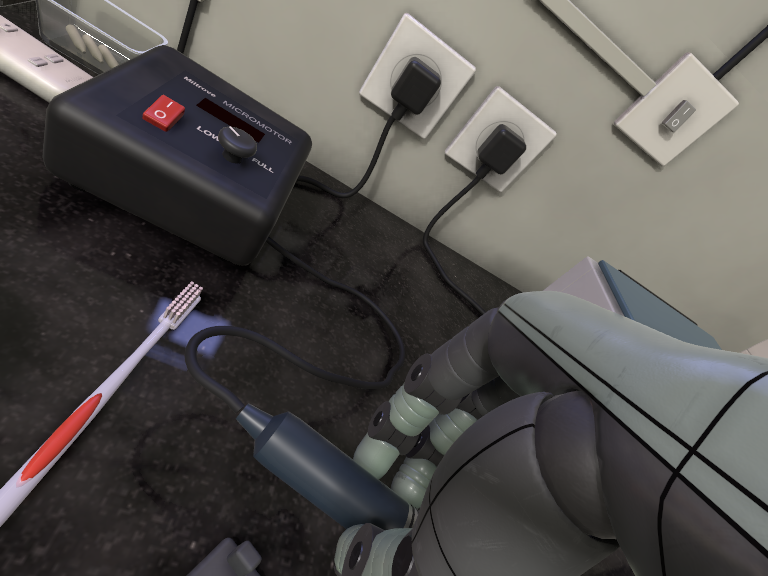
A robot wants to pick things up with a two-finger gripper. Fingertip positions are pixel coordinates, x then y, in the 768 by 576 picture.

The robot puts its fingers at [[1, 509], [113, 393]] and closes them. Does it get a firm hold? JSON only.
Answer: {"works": false, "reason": "blocked"}

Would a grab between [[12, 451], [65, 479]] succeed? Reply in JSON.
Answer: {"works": true}

